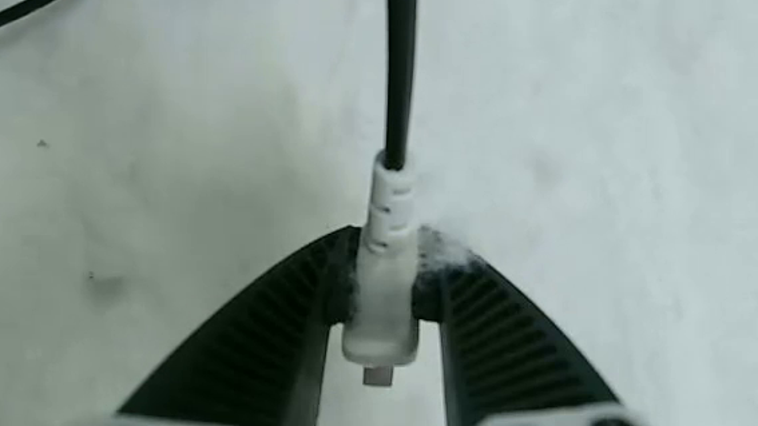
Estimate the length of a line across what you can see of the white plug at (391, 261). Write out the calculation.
True size ≈ 1.2 cm
Endpoints: (356, 261), (417, 261)
Apparent size = 417 - 356 = 61 px
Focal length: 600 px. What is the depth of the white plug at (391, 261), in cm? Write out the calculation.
Depth = focal length * true size / apparent size = 600 * 1.2 / 61 = 11.8 cm
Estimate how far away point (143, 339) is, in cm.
16.5
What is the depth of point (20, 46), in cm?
17.3
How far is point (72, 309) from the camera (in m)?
0.17
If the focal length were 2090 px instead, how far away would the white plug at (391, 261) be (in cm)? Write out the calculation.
Depth = focal length * true size / apparent size = 2090 * 1.2 / 61 = 41.1 cm
